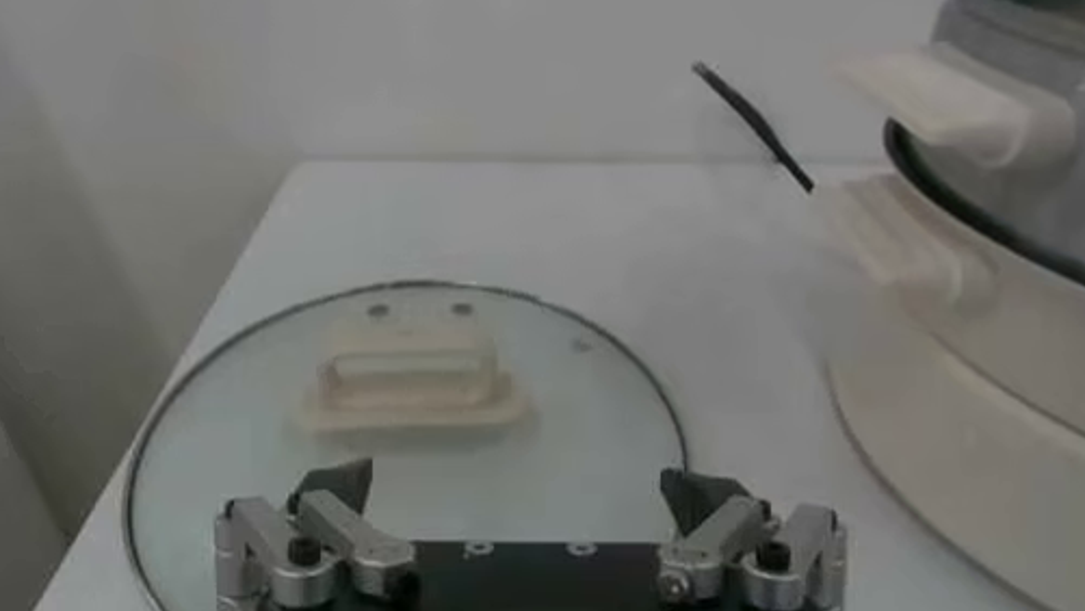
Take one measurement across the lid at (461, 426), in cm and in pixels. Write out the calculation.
Actual size ≈ 28.4 cm
Edge pixels: (126, 526), (648, 372)
Size in the image = √((648 − 126)² + (526 − 372)²) = 544 px
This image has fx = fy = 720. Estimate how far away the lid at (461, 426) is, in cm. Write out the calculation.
Distance = focal length × actual size / size in the image = 720 × 28.4 / 544 = 37.6 cm
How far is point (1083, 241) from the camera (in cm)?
24.5
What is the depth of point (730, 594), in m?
0.147
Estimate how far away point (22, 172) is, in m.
0.655
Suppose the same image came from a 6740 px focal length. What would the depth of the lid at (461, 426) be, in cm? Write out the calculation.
Distance = focal length × actual size / size in the image = 6740 × 28.4 / 544 = 351.9 cm
